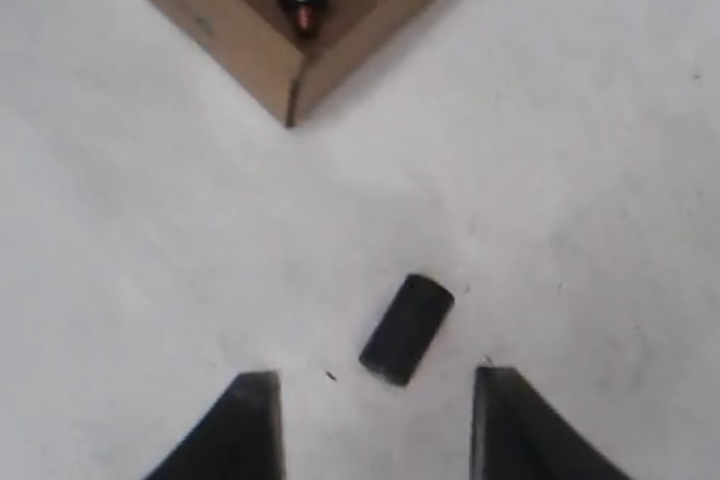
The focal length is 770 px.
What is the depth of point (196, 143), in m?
0.235
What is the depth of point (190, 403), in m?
0.220
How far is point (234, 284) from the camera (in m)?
0.229
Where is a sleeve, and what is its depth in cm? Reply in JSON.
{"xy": [407, 328], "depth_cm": 23.3}
